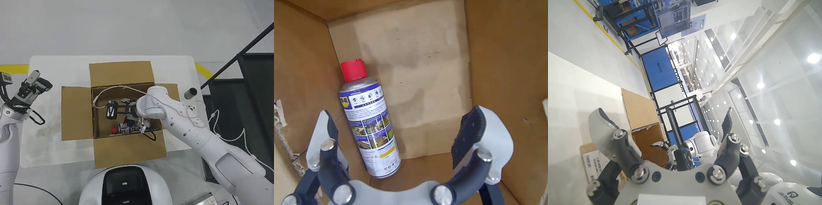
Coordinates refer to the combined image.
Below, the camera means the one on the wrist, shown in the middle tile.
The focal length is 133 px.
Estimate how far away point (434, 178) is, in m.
0.232
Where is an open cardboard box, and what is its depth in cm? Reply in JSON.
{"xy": [516, 46], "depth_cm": 12.4}
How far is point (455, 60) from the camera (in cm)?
22.5
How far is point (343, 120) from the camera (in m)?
0.200
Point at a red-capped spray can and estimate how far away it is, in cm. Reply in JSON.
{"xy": [369, 123], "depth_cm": 19.1}
